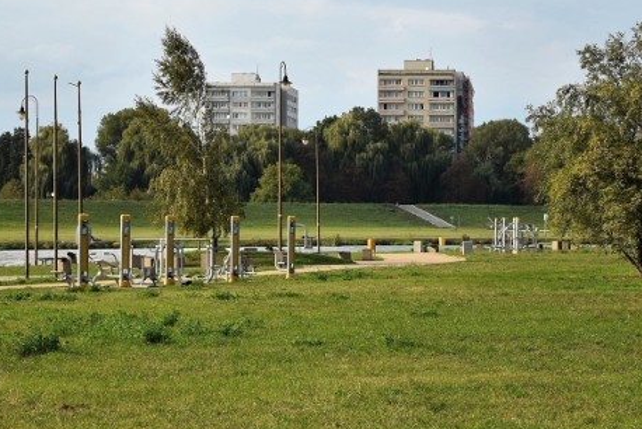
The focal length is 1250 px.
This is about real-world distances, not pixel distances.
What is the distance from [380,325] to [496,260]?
3346 centimetres

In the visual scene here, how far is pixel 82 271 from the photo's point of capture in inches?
1253

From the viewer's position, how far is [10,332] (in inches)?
726

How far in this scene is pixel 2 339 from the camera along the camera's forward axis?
17.1 m

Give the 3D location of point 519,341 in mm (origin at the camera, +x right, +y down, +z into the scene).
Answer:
(2759, 1766, 17464)

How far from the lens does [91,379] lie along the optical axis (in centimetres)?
1322

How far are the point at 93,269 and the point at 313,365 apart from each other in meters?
31.6

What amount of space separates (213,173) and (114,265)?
13.3 m

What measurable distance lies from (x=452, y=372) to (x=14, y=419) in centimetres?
541

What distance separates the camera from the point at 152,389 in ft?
41.0

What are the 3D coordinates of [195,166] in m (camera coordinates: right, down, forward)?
(-5.07, -1.96, 50.30)

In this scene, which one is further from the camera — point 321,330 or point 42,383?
point 321,330

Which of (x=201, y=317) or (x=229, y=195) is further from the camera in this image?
(x=229, y=195)

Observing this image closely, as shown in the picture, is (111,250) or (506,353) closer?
(506,353)

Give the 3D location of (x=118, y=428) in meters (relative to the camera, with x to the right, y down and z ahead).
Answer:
(-1.67, 1.76, 10.23)

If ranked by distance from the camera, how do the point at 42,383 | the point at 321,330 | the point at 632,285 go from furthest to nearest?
the point at 632,285 → the point at 321,330 → the point at 42,383

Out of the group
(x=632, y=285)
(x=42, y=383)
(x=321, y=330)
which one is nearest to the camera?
(x=42, y=383)

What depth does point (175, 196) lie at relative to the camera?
4960 centimetres

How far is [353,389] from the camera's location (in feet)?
41.2

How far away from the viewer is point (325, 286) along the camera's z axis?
3216cm

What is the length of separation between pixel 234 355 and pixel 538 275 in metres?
23.7

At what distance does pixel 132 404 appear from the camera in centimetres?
1149

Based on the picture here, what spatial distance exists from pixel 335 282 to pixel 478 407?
22.8 meters
